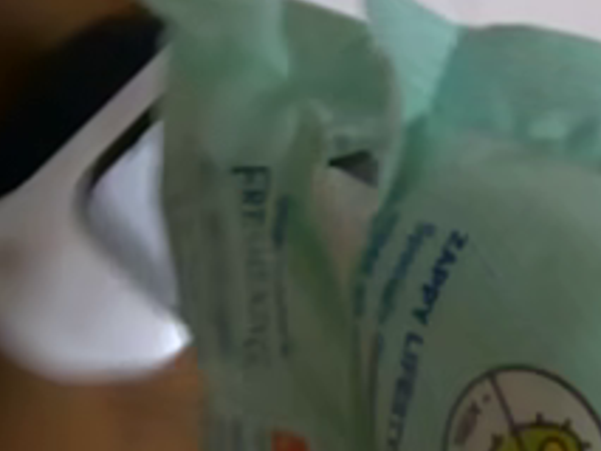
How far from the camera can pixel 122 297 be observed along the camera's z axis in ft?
1.078

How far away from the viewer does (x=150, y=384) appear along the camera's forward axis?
1.371 ft

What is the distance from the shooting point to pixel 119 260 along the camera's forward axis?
320mm

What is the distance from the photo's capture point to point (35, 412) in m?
0.370

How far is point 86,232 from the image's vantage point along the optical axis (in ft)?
1.013

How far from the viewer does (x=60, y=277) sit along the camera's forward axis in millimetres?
320

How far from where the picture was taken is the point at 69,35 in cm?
38.2

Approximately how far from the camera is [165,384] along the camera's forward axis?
0.424 metres

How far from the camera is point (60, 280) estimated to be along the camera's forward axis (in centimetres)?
32.1
